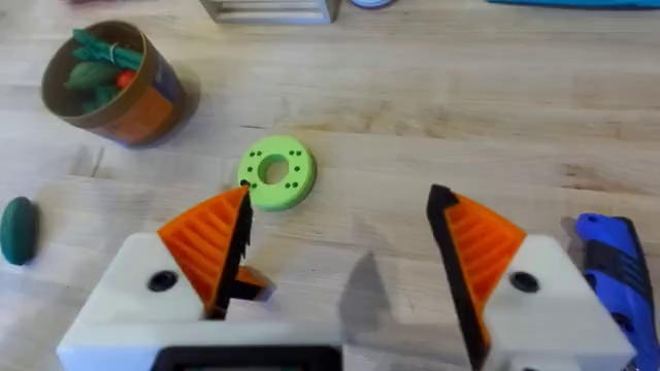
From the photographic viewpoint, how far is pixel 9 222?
46.7 cm

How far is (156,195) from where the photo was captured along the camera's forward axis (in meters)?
0.471

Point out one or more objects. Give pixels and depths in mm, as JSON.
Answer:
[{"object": "vegetable", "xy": [17, 229], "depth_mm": 467}]

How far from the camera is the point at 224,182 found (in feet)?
1.499

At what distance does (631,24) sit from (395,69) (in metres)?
0.262

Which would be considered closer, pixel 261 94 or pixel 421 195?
pixel 421 195

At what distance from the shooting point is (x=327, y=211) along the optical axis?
41.6 centimetres

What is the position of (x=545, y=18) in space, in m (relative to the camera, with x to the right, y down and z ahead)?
(0.248, -0.191, 0.444)

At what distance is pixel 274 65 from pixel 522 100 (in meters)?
0.307

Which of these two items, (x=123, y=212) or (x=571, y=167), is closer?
(x=571, y=167)

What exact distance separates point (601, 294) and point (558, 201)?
96 millimetres

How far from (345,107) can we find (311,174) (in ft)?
0.320

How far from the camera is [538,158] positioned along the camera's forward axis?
0.388m

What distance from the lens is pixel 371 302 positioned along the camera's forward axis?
372mm

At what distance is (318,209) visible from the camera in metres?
0.419

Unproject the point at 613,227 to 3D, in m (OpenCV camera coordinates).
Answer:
(0.236, 0.040, 0.319)

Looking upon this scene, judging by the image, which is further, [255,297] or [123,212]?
[123,212]

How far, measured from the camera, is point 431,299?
1.187 ft
